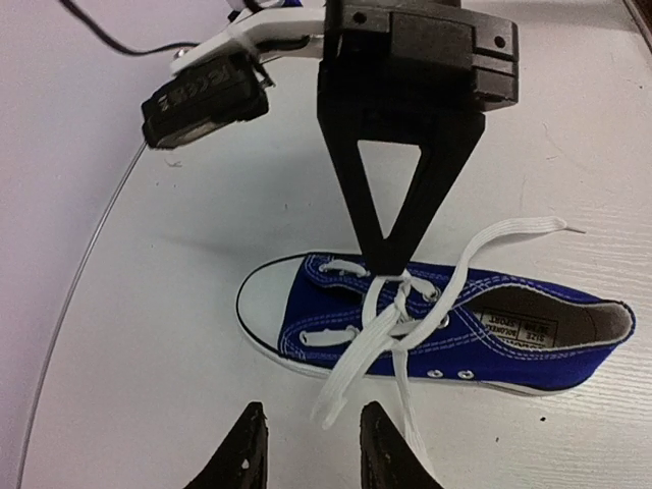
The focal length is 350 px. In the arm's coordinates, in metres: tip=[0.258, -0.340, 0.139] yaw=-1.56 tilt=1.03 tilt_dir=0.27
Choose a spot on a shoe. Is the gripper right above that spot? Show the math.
Shoe: pixel (435, 323)
Spot straight below the gripper: (400, 415)
Gap right in the picture ~ 0.033 m
Gap up in the picture ~ 0.040 m
Picture right, in the arm's axes = (cos(yaw), sin(yaw)) = (cos(-1.56), sin(-1.56)) = (0.011, -1.000)
Picture up, in the arm's axes = (-sin(yaw), cos(yaw)) = (1.000, 0.011)
Move = gap right * picture right + gap up * picture up = 0.033 * (0.011, -1.000) + 0.040 * (1.000, 0.011) = (0.040, -0.033) m
Target = tip + move = (0.258, -0.340) + (0.040, -0.033) = (0.298, -0.373) m
Length of the move = sqrt(0.040**2 + (-0.033)**2) = 0.052 m
Lined up (within 0.02 m)? 0.052 >= 0.02, so no
